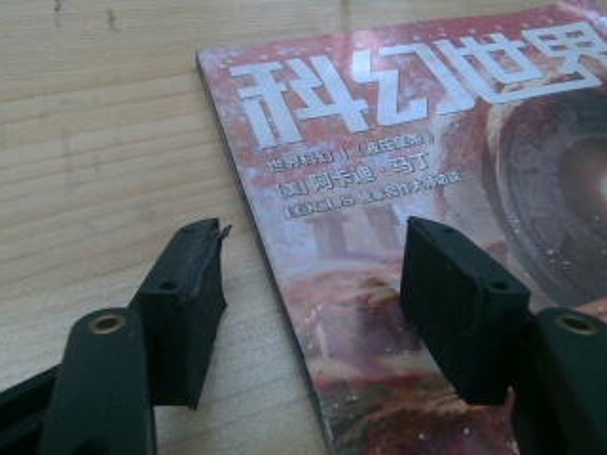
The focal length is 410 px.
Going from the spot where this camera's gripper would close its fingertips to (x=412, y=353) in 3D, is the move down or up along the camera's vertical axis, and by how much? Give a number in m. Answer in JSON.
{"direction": "down", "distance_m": 0.024}

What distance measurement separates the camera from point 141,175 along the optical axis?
0.425ft

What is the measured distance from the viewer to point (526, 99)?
16.3 cm

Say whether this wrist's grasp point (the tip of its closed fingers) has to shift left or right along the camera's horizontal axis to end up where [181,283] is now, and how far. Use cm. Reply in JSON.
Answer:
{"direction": "left", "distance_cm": 2.1}

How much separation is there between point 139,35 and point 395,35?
4.21 inches

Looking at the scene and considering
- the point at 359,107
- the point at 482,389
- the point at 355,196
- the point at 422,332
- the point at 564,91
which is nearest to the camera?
the point at 482,389

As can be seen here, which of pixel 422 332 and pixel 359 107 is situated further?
pixel 359 107

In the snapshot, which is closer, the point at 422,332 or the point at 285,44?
the point at 422,332

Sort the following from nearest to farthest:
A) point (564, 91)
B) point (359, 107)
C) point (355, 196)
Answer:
point (355, 196)
point (359, 107)
point (564, 91)

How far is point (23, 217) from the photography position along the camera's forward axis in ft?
0.377

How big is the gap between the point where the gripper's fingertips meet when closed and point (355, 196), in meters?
0.028

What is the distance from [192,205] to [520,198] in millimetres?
105

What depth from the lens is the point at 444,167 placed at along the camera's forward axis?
140 mm

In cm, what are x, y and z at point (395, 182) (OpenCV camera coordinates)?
(2.9, -1.4, 13.4)

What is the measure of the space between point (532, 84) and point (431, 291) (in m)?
0.127

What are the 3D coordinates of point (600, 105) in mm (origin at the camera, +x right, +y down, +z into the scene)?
(114, -47, 168)

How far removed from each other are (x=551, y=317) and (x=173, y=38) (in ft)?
0.541

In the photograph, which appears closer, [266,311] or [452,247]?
[452,247]

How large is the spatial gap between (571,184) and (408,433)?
10.1 cm

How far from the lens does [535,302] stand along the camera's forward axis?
11.9cm

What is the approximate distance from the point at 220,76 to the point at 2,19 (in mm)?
98

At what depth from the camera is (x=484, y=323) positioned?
7.0 cm

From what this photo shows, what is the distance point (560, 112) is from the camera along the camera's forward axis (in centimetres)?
16.2

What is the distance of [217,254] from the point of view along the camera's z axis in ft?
0.293

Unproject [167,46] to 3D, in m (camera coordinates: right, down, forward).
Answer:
(-0.056, -0.074, 0.164)

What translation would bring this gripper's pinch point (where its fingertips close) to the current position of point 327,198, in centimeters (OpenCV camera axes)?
(0.7, -1.7, 1.3)

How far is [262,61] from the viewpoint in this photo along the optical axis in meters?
0.156
